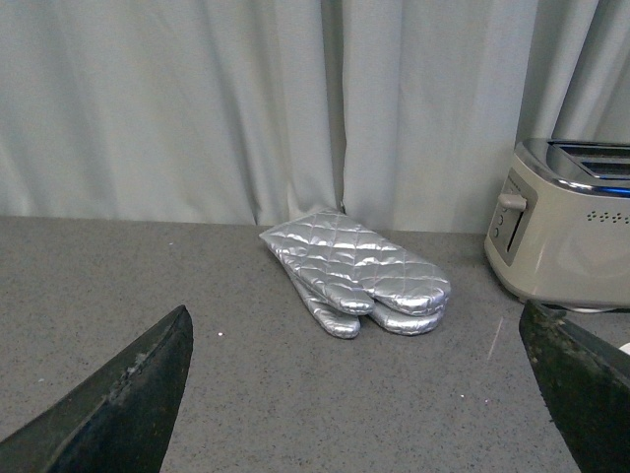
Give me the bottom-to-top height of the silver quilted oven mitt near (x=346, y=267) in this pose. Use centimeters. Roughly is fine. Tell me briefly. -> It stands 5 centimetres high.
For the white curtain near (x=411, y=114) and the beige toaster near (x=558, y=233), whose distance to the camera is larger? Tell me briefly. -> That would be the white curtain.
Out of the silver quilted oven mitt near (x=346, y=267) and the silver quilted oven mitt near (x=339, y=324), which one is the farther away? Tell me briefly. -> The silver quilted oven mitt near (x=346, y=267) is farther.
